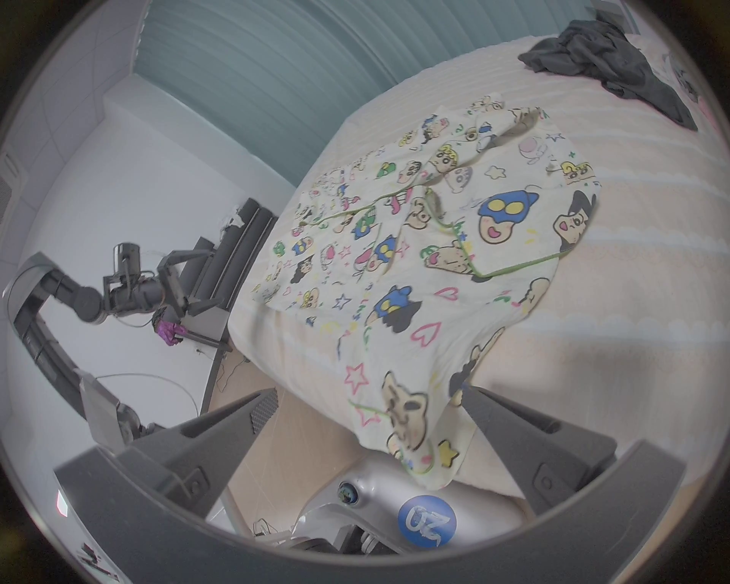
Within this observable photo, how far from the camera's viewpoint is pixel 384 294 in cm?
19.1

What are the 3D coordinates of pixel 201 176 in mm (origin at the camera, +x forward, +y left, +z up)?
(1457, 1669, 1185)

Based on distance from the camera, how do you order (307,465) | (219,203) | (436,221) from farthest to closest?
(219,203) → (307,465) → (436,221)

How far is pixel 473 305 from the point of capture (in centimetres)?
13.2

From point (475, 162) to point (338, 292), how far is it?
0.241 meters

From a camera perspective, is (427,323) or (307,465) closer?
(427,323)

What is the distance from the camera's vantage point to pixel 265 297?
0.423m

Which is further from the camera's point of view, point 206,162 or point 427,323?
point 206,162

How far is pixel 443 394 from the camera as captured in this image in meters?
0.111

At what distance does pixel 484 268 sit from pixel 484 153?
0.169m

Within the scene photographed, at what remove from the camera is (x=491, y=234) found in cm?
13.8

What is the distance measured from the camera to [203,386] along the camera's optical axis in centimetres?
165.5

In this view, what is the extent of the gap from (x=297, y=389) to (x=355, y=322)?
5.91 inches

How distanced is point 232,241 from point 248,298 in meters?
1.672

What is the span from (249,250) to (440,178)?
2.113 meters

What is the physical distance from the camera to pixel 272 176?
77.42 inches

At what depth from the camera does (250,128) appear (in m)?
1.444

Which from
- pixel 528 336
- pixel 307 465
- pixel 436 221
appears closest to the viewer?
pixel 528 336

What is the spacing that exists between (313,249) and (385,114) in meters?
0.624

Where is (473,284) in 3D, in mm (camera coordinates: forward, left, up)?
(141, -85, 6)

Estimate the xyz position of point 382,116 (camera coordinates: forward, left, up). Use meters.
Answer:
(0.568, -0.064, 0.640)

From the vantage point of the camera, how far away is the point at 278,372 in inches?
11.88
